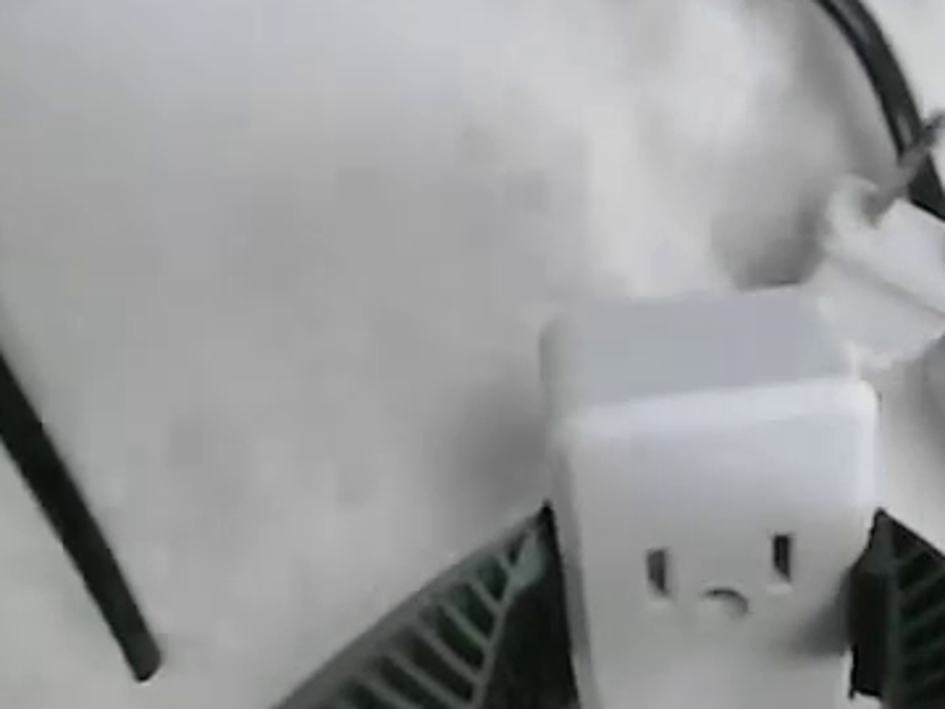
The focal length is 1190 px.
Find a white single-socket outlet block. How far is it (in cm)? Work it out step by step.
Pixel: (715, 416)
Edge pixels: (563, 545), (872, 522)
Span in the image = √((872 - 563)² + (545 - 522)²) = 310 px
Real span ≈ 3.0 cm
Depth = focal length · real span / span in the image = 1190 · 3.0 / 310 = 11.5 cm
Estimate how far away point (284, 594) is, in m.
0.171
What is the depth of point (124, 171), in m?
0.142
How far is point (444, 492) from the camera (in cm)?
16.2
